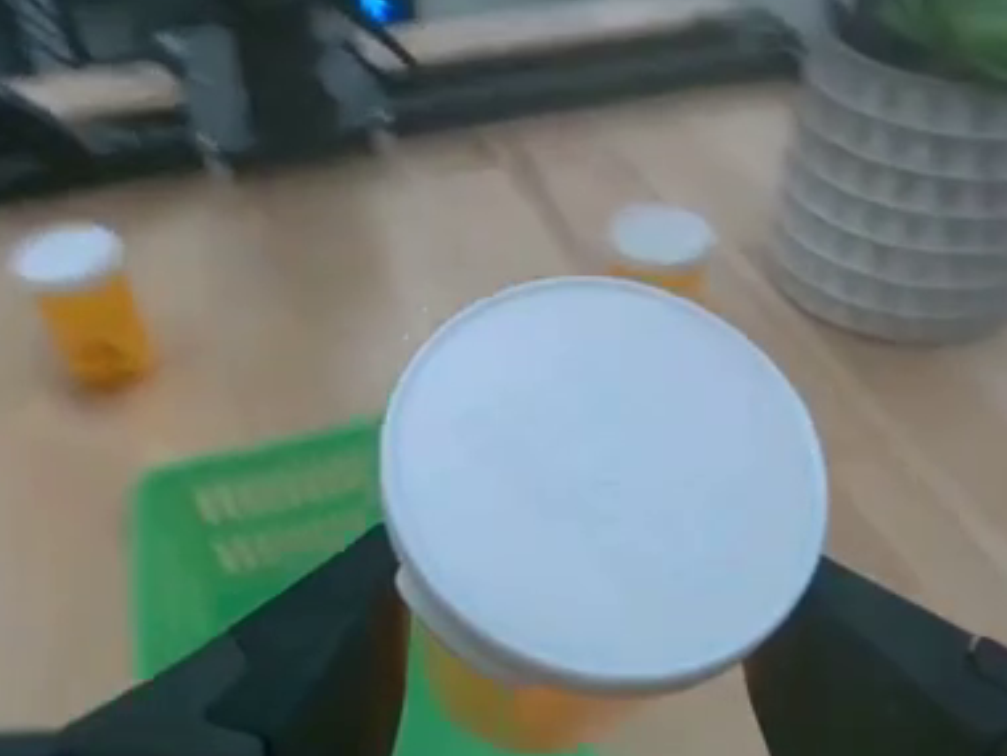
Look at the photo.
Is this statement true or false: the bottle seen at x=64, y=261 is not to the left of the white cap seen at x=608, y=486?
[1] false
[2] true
[1]
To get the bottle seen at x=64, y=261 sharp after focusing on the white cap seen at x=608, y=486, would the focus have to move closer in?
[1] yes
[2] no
[2]
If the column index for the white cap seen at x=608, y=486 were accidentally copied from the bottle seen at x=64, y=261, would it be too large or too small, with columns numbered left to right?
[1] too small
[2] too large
[1]
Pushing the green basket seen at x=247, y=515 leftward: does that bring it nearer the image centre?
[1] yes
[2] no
[2]
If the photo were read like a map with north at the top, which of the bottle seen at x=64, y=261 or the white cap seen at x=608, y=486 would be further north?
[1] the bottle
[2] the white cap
[1]
